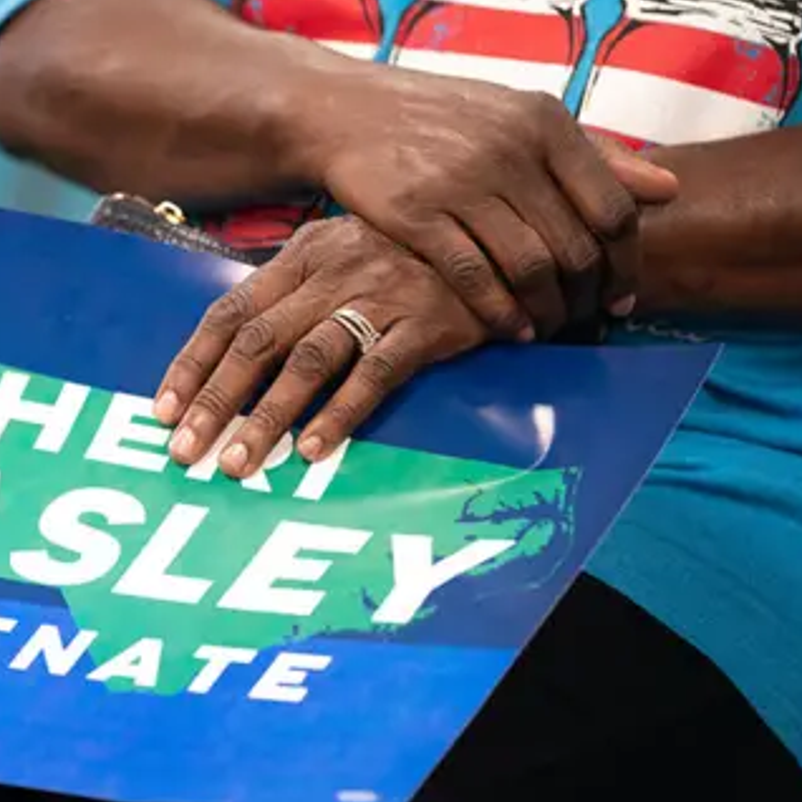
1. distance the campaign sign at (39, 523) and the small black pouch at (165, 228)
19 centimeters
2. Depth estimate for the small black pouch, please.
158 centimeters
3. What distance separates the campaign sign at (39, 523) from the camera?
147 centimeters
